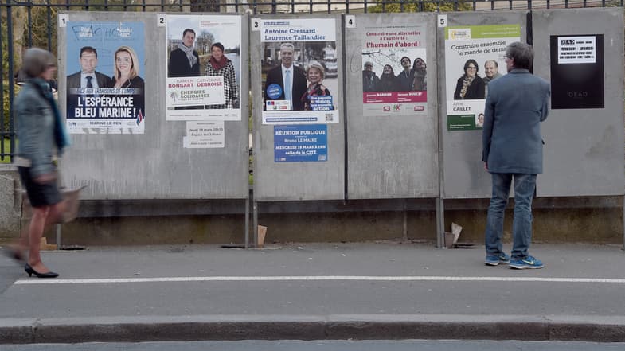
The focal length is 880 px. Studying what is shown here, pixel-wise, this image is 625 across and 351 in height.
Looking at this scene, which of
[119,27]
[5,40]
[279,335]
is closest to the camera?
[279,335]

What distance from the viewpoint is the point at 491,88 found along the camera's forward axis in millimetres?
7312

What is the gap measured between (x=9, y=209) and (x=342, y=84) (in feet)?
10.9

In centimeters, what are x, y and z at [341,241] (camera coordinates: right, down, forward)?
(28, 64, 856)

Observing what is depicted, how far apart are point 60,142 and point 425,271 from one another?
3089 millimetres

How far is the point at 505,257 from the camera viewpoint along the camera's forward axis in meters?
7.53

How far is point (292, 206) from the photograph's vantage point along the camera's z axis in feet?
27.8

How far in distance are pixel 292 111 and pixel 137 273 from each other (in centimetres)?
209

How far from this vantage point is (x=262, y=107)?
803 cm

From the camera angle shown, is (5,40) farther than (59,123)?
Yes

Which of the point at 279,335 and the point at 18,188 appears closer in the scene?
the point at 279,335

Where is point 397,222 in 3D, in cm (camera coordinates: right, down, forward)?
(83, 46, 859)

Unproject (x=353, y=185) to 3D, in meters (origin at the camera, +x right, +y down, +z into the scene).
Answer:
(0.38, 0.09, 8.15)

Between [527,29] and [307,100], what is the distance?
7.04ft

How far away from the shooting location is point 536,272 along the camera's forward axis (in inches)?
283

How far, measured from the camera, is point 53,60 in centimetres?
710

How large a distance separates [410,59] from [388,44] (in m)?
0.24

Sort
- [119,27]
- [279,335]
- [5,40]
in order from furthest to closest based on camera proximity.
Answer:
[5,40], [119,27], [279,335]

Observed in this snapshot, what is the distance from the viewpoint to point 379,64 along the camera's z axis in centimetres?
809

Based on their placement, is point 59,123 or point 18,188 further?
point 18,188

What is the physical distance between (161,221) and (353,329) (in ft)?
10.9

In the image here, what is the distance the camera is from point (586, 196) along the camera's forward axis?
27.4 feet

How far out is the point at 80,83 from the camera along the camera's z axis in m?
7.92
